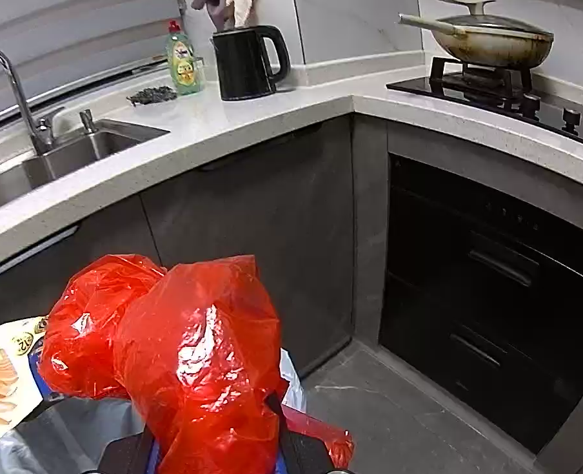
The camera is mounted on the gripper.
the spot at 77,448 ↔ the crumpled red plastic bag at 200,365 distance (centimeters): 36.1
the spot at 454,13 ↔ the spot at 541,323 distance (centimeters): 94.2
the spot at 540,256 ↔ the spot at 147,350 distance (centimeters): 76.0
the spot at 525,209 ↔ the spot at 375,103 distance (centimeters): 35.7
camera-nearest of the spot at 454,13 and the crumpled red plastic bag at 200,365: crumpled red plastic bag at 200,365
foreground pick, the spot at 525,209 vs the spot at 147,350: spot at 147,350
the spot at 77,448 camera distance (centimeters): 33.0
